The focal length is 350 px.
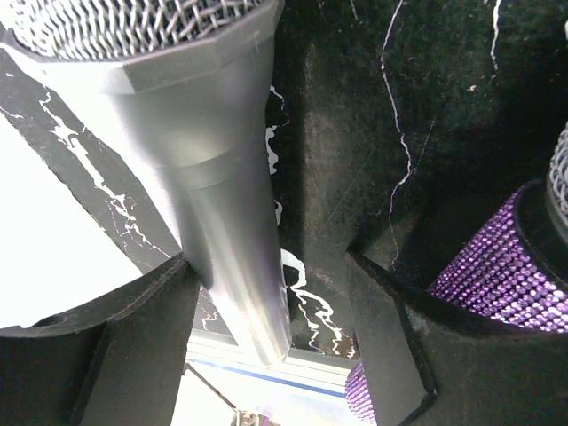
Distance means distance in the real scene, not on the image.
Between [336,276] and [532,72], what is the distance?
4.32 inches

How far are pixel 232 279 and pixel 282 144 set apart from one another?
1.98 inches

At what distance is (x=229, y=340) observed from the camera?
11.25 inches

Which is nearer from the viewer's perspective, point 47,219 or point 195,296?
point 195,296

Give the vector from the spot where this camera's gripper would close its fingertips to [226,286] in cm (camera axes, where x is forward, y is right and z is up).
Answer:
(-2.2, -1.7, -0.8)

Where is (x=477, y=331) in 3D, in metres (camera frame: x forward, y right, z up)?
(0.065, 0.038, -0.022)

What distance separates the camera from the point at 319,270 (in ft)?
0.539

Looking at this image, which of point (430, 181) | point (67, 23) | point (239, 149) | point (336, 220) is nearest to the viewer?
point (67, 23)

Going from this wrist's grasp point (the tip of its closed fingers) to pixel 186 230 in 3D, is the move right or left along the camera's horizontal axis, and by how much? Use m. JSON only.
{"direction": "left", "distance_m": 0.026}

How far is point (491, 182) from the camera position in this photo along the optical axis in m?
0.102

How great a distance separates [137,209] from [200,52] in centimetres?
12.4

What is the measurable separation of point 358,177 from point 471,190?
0.112 feet

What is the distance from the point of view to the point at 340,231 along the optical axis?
139 millimetres

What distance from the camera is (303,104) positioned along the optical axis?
10.1cm

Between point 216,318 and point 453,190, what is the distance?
0.630ft

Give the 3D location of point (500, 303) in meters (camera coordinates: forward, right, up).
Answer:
(0.087, 0.056, -0.022)

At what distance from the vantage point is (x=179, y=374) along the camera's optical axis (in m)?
0.118

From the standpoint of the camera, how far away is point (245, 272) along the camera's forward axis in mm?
123

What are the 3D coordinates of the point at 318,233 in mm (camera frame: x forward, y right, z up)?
(144, 17, -7)

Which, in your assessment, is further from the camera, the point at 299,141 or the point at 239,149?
the point at 299,141

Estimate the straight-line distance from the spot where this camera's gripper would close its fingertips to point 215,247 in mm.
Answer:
44

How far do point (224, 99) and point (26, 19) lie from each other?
4.1 cm

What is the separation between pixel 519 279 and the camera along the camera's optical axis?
0.263ft

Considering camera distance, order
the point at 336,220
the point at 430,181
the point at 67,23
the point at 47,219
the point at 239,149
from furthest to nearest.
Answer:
the point at 47,219 → the point at 336,220 → the point at 430,181 → the point at 239,149 → the point at 67,23

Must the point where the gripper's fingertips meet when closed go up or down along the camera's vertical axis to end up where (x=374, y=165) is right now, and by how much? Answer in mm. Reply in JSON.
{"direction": "up", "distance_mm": 34}

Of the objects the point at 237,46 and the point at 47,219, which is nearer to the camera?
the point at 237,46

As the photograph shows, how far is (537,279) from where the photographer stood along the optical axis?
0.076 metres
